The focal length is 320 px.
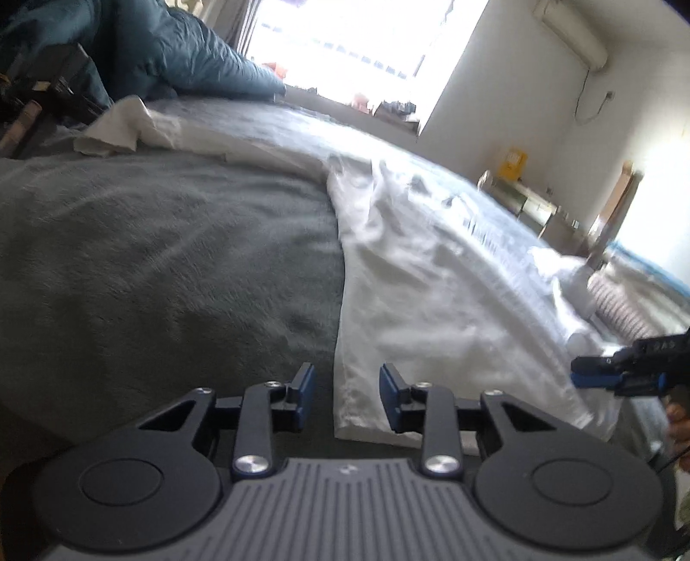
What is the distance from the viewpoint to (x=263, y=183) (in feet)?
1.185

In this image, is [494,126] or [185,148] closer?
[185,148]

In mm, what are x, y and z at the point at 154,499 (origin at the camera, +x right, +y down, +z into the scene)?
(-36, 38, 44)

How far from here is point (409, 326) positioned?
230 millimetres

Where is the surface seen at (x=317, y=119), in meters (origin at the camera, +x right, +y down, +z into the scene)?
(-0.133, -0.785, 1.292)

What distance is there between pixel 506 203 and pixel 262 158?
222.9cm

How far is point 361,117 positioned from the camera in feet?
6.945

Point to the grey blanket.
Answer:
(164, 258)

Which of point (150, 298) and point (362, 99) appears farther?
point (362, 99)

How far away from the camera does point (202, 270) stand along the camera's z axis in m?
0.191

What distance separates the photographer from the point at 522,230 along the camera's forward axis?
3.502 feet

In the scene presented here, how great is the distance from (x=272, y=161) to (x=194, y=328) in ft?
1.127

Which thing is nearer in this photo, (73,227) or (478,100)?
(73,227)

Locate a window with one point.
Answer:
(345, 39)

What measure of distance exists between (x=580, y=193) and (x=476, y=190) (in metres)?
1.212

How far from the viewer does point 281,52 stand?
2305mm

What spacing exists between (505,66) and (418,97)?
0.852 metres

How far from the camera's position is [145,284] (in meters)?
0.163

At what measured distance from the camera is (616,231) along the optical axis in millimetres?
1592
